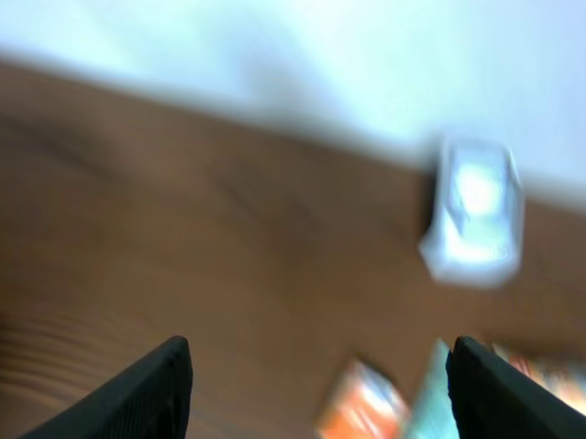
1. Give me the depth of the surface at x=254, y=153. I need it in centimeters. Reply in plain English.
The distance from the camera to the surface at x=254, y=153 is 43.0cm.
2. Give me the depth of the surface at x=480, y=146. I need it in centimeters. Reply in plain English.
The distance from the camera to the surface at x=480, y=146 is 38.3cm.
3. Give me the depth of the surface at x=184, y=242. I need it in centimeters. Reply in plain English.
The distance from the camera to the surface at x=184, y=242 is 38.7cm.
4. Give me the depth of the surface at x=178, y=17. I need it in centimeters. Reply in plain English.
The distance from the camera to the surface at x=178, y=17 is 39.0cm.
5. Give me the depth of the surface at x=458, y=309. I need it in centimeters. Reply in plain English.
The distance from the camera to the surface at x=458, y=309 is 40.5cm.
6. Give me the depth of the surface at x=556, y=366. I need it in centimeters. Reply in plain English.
The distance from the camera to the surface at x=556, y=366 is 40.1cm.
